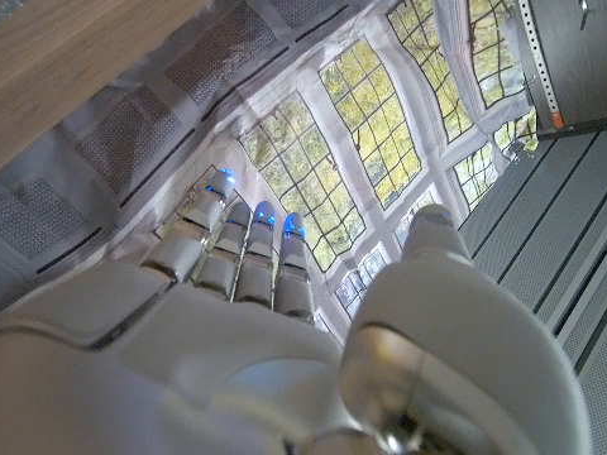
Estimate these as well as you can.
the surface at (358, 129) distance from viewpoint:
66.0 centimeters
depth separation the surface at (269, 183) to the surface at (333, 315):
15.2 centimeters
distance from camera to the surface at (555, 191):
162.7 centimeters
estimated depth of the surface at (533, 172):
177.1 centimeters
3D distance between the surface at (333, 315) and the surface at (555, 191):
160.0 centimeters
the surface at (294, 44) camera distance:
57.8 centimeters
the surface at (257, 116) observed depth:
54.2 centimeters
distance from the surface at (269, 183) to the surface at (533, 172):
185.5 centimeters
